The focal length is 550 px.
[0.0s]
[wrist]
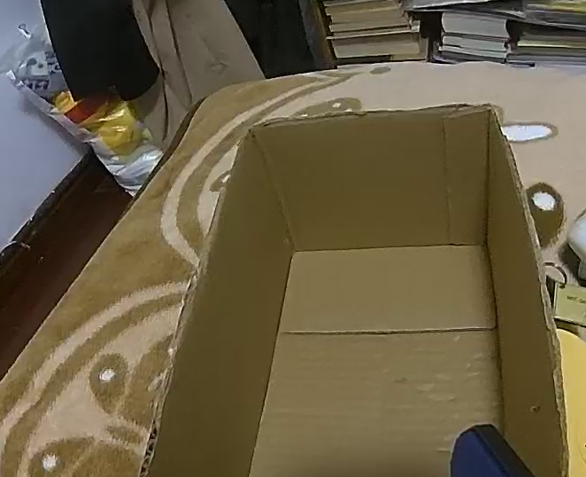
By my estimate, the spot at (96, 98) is 109cm from the camera.
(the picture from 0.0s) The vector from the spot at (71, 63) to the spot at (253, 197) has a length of 89cm.
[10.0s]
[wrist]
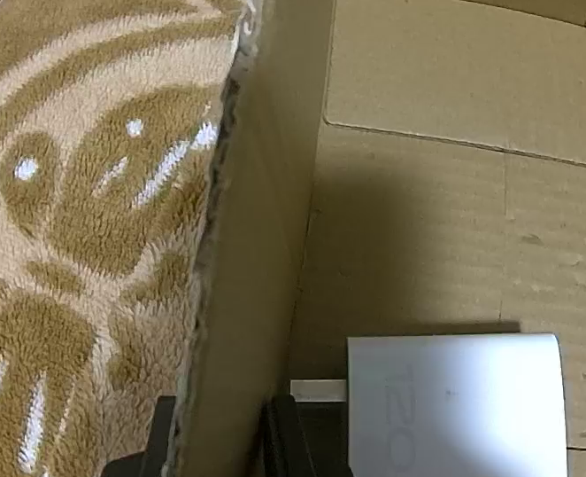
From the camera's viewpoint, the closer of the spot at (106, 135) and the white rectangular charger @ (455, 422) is the white rectangular charger @ (455, 422).
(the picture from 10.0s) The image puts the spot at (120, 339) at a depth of 19cm.
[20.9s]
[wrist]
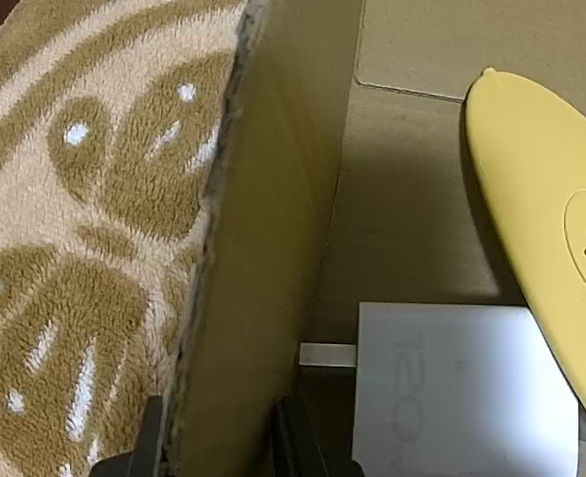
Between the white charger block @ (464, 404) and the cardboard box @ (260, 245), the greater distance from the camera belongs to the white charger block.
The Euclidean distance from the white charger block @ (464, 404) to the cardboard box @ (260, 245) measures 8cm.
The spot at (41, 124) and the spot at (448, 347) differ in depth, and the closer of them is the spot at (448, 347).
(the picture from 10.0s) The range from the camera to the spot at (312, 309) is 17cm.
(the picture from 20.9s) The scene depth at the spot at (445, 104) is 18cm.
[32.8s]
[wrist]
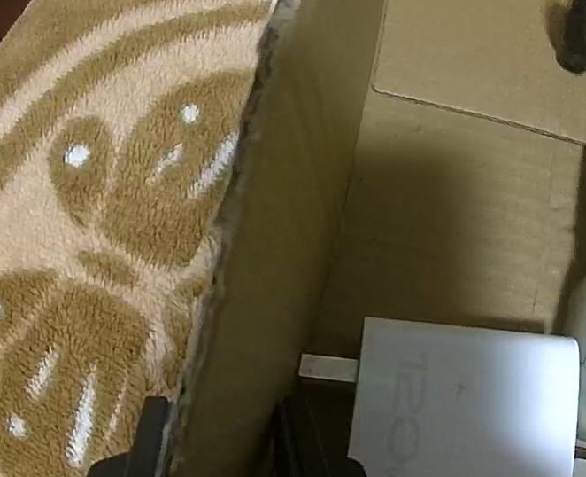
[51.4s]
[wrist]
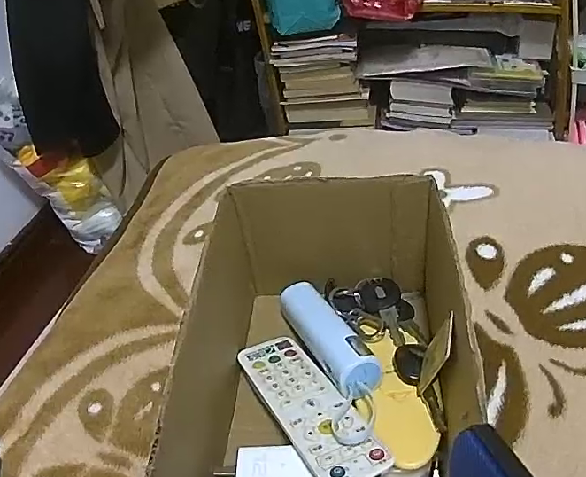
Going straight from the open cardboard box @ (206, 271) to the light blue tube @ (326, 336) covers 9cm.
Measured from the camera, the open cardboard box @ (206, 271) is 31cm away.
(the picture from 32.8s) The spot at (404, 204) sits 17cm from the camera.
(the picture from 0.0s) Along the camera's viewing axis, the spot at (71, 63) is 102cm out.
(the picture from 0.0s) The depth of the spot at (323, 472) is 27cm.
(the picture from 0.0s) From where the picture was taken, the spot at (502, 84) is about 51cm away.
